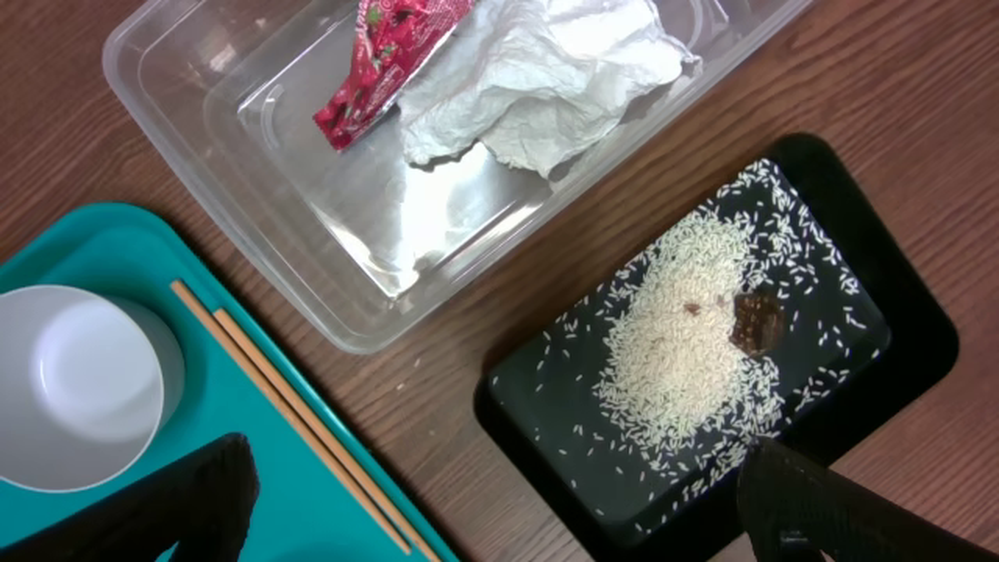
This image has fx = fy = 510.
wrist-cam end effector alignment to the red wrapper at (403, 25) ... 2 inches left and 3 inches up
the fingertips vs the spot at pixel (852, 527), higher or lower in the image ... higher
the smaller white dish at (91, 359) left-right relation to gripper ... left
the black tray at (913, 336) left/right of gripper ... right
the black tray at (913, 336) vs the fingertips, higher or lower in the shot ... higher
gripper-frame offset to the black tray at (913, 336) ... 11 inches right, 4 inches down and 9 inches forward
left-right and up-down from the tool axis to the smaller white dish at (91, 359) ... 10 inches left and 4 inches down
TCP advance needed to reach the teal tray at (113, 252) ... 9 inches
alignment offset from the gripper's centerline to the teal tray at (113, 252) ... 10 inches left and 2 inches down
